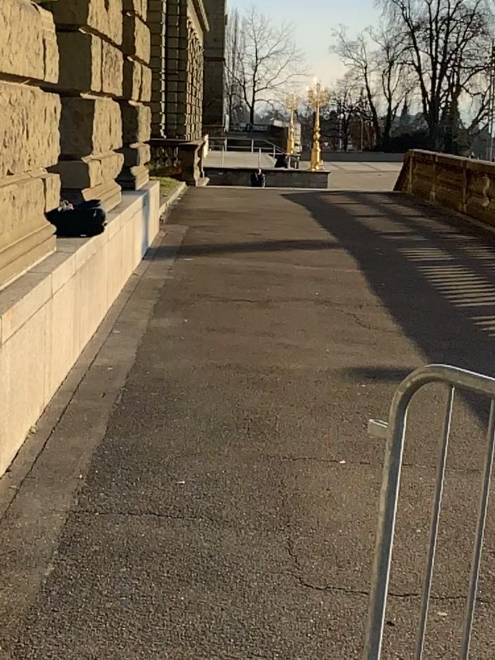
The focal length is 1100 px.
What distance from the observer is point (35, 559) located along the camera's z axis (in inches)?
156

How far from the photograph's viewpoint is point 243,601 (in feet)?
12.3

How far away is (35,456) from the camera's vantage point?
5.00m

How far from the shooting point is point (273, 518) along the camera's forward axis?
444 cm

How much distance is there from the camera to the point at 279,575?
3948mm
